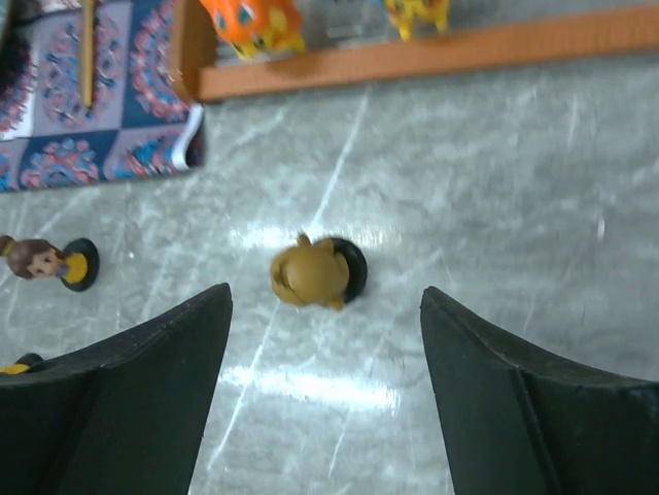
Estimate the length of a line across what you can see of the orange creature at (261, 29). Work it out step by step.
True size: about 5.0 cm
Opposite edges: (215, 29), (299, 29)
Apparent size = 299 - 215 = 84 px
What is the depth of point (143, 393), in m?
0.086
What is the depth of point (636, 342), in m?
0.204
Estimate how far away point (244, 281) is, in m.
0.288
